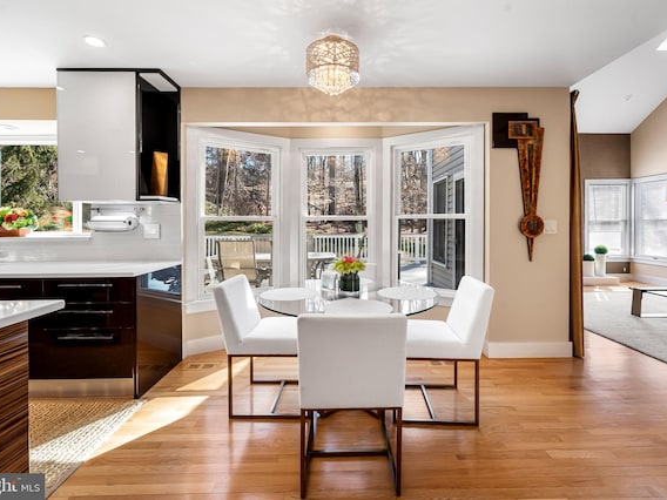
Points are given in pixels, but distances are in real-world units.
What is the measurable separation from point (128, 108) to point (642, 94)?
8.54 meters

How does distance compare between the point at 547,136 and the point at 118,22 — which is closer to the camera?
the point at 118,22

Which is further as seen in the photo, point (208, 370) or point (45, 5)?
point (208, 370)

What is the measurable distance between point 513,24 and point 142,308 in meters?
3.06

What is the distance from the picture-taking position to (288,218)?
160 inches

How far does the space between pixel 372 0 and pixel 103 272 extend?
2.36m

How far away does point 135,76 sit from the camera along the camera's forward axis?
3052 millimetres

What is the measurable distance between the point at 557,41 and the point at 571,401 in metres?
2.44

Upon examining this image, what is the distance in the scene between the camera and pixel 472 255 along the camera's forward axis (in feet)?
11.9

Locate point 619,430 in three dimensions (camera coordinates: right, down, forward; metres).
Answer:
(1.66, 1.05, 2.23)

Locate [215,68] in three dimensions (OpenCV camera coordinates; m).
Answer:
(-0.92, -1.41, 3.04)

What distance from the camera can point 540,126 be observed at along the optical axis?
339 cm

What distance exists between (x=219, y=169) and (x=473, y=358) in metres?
2.86

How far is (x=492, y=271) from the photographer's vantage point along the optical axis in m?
3.43

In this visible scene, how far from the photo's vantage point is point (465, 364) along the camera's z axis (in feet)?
10.8

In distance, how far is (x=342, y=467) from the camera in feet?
6.28

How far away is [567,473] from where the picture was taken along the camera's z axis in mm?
1842

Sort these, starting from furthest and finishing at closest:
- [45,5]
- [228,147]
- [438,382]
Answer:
1. [228,147]
2. [438,382]
3. [45,5]

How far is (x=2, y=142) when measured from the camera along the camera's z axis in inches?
150

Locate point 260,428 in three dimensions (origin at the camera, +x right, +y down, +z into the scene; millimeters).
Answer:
(-432, 1058, 2298)

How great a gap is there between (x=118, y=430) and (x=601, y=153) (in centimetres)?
973

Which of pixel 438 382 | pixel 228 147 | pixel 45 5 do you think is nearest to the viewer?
pixel 45 5
